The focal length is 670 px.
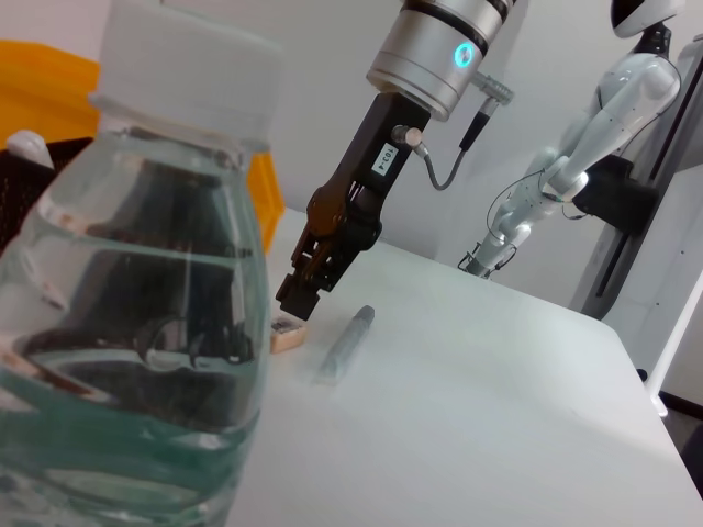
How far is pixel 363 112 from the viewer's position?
77.9 cm

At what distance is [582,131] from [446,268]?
1.39 metres

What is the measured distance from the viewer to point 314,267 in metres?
0.41

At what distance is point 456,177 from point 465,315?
0.767 feet

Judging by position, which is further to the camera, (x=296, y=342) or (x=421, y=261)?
(x=421, y=261)

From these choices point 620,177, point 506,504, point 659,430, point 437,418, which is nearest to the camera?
point 506,504

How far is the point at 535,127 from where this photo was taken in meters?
2.40

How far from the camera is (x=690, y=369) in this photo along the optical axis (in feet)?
9.35

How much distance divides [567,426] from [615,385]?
0.13 metres

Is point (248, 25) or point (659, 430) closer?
point (659, 430)

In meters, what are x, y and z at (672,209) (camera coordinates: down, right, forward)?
(-0.157, 0.902, 1.856)

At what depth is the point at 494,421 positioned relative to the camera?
0.42m

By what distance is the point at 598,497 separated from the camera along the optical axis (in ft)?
1.22

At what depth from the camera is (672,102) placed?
5.736ft

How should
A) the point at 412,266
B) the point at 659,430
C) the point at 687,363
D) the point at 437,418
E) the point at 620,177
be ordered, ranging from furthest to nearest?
the point at 687,363 > the point at 620,177 > the point at 412,266 > the point at 659,430 > the point at 437,418

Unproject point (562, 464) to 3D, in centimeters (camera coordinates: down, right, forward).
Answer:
(11.7, 12.8, 39.6)

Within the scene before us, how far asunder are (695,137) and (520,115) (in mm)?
705

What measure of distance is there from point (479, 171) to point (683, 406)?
140.0cm

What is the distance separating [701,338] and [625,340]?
1.06 meters

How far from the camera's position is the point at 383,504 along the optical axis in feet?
1.01

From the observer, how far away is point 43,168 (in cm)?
25.1

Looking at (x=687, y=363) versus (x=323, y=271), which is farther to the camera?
(x=687, y=363)

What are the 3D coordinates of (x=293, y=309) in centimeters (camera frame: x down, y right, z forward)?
(2.8, -3.2, 42.9)
